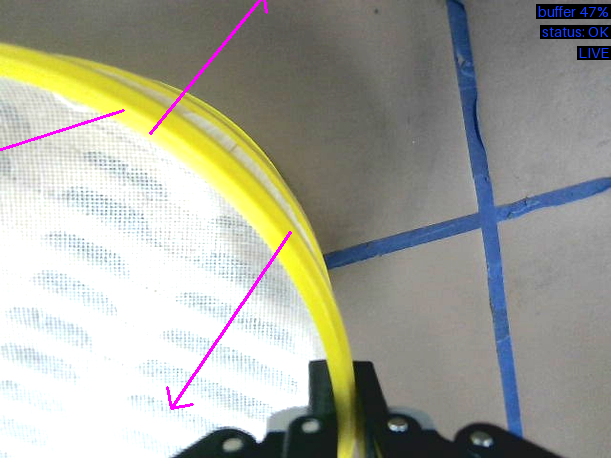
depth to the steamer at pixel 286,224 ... 0.121 metres
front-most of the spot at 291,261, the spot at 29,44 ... The spot at 291,261
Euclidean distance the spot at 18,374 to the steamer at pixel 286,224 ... 0.128 metres
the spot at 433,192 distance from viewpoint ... 0.259 metres
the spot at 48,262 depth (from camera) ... 0.157 metres
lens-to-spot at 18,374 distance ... 0.168 metres
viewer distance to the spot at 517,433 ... 0.308 metres
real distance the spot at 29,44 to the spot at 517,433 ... 0.379 metres
